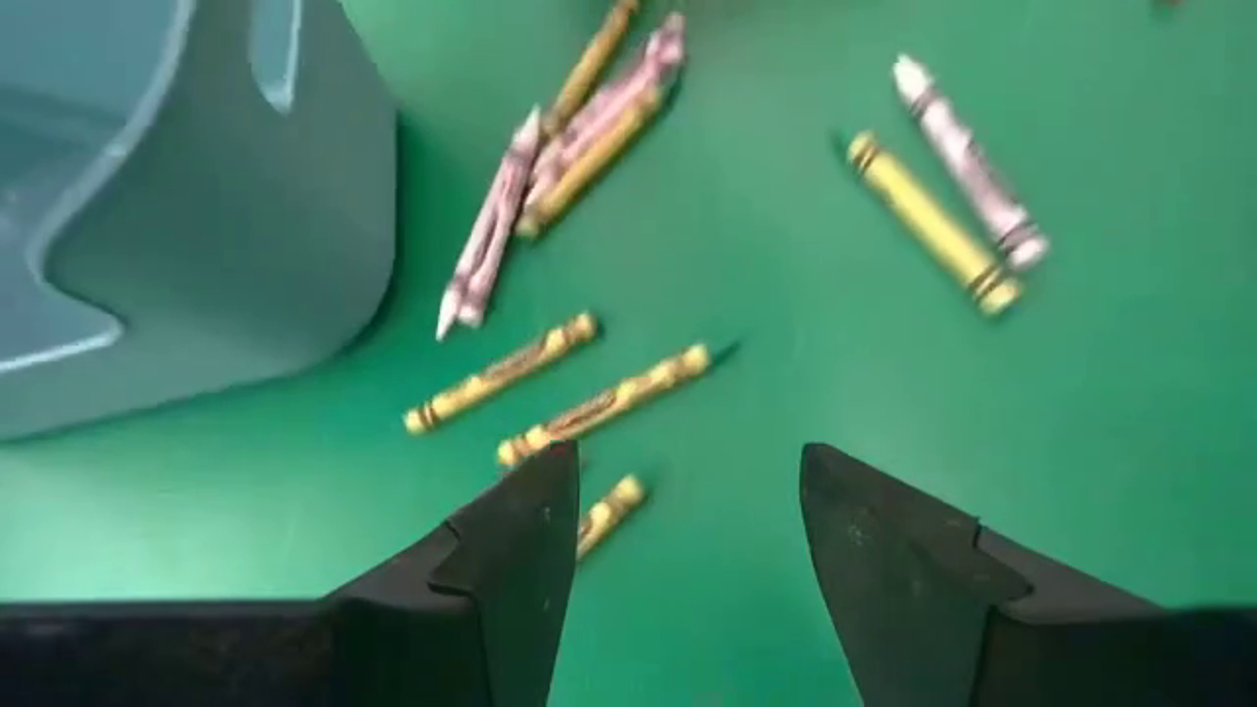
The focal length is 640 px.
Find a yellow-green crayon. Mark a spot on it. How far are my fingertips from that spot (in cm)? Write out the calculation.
Where the fingertips would meet: pixel (693, 470), depth ≈ 11.0 cm
Yellow-green crayon: pixel (984, 277), depth ≈ 19.9 cm
Ahead = object depth − fingertip depth = 19.9 − 11.0 = 8.9 cm
Right of the fingertips ≈ 10.0 cm
Down from the fingertips ≈ -4.5 cm
Total distance = √(ahead² + right² + down²) = √(8.9² + 10.0² + (-4.5)²) = 14.1 cm
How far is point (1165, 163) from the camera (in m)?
0.202
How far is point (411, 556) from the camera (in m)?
0.066
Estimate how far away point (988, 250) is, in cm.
20.7
